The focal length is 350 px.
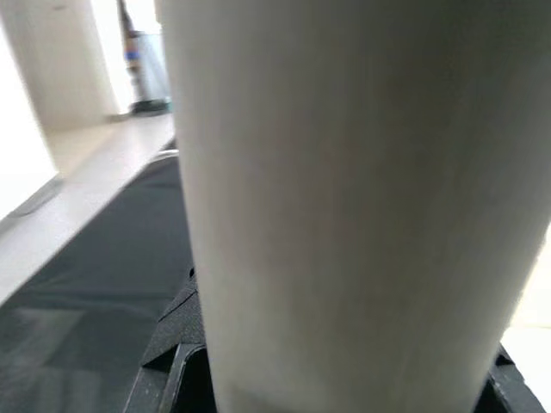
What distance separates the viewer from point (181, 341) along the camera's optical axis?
0.217ft

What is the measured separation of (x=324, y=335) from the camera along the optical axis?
0.172ft

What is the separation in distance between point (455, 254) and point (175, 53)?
0.149 ft

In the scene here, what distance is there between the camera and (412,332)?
51 mm

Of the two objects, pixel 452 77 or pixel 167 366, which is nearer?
pixel 452 77

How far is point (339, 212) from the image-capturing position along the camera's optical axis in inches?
1.75

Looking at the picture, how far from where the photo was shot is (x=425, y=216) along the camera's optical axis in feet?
0.144

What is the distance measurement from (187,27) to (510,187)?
0.147 ft

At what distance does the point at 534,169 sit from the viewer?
0.044 meters

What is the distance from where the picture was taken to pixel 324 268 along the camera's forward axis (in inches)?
1.89

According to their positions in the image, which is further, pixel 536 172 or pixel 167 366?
pixel 167 366

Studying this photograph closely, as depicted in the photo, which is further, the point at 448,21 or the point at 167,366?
the point at 167,366

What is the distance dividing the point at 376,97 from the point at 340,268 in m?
0.023

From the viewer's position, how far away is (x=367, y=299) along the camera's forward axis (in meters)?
0.049

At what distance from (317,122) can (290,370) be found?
0.132 ft

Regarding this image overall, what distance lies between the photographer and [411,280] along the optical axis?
47 mm

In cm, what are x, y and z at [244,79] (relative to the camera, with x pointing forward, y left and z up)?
(4.1, 0.4, 1.5)

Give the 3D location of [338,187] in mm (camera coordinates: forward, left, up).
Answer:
(43, -8, 2)

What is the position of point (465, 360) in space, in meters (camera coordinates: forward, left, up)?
(0.056, -0.030, -0.026)
